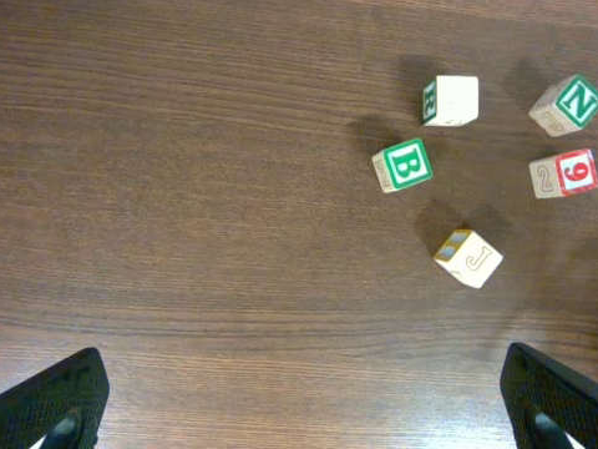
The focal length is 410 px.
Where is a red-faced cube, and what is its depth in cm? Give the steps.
Pixel: (564, 172)
Edge pixels: (559, 155), (568, 194)
Span in the image = √((568 − 559)² + (194 − 155)²) = 40 px
Physical span ≈ 2.9 cm
Distance from the camera = focal length × physical span / span in the image = 410 × 2.9 / 40 = 29.7 cm
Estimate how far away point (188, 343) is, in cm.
30.7
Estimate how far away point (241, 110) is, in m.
0.308
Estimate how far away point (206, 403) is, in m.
0.308
